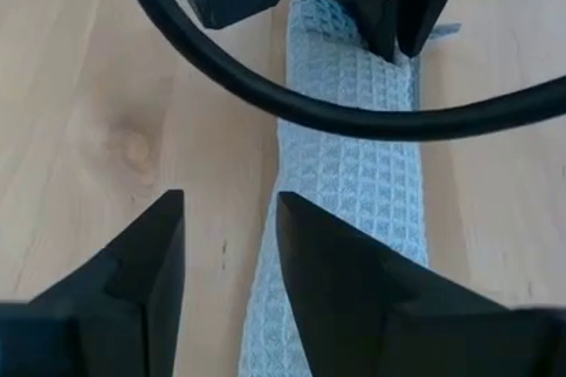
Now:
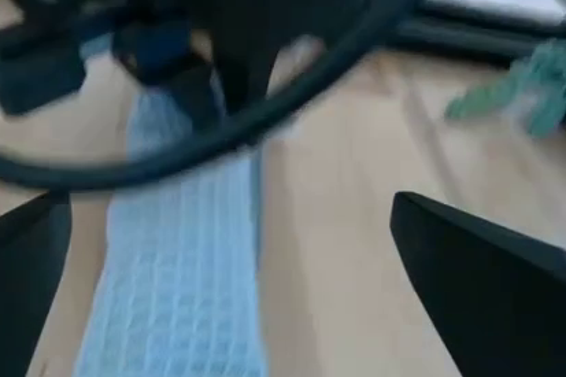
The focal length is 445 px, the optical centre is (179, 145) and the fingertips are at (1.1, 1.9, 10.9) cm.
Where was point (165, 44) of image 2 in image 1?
out of view
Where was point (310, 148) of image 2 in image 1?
[471, 57]
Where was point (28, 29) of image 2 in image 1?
out of view
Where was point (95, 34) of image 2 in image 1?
out of view
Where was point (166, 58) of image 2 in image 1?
out of view
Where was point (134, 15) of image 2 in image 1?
out of view
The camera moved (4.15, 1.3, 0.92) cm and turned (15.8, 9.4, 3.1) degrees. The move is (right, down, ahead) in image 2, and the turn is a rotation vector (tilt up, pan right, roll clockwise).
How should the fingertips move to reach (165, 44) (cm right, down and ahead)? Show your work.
Match in image 1: out of view, so can't triangulate
Depth ≈ 17.7 cm
Right of the camera = (x - centre x) * depth / focal length = (165 - 179) * 17.7 / 445 = -0.6 cm
Down from the camera = (y - centre y) * depth / focal length = (44 - 145) * 17.7 / 445 = -4.0 cm
From the fingertips = (right, down, depth) - fingertips = (-0.6, -4.0, 17.7) - (1.1, 1.9, 10.9) = (-1.7, -5.9, 6.8) cm
Is that point where the fingertips would close? no
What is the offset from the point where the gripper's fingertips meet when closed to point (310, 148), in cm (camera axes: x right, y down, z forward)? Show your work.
Match in image 1: (471, 57)
Lens distortion: small
Corrected for the turn = (471, 57) rotated by (-15.8, -9.4, -3.1) degrees = (370, 171)
Shift in x = 370 - 310 = 60 px
Pixels from centre = 370 - 179 = 191 px
Depth = (focal length * move right - pixels from centre * move ahead) / shift = (445 * 4.15 - 191 * 0.92) / 60 = (1846.75 - 175.72) / 60 = 1671.03 / 60 = 27.9 cm
Right of the camera = (x - centre x) * depth / focal length = (310 - 179) * 27.9 / 445 = 8.2 cm
Down from the camera = (y - centre y) * depth / focal length = (148 - 145) * 27.9 / 445 = 0.2 cm
From the fingertips = (right, down, depth) - fingertips = (8.2, 0.2, 27.9) - (1.1, 1.9, 10.9) = (7.1, -1.7, 17.0) cm
Is that point where the fingertips would close? no
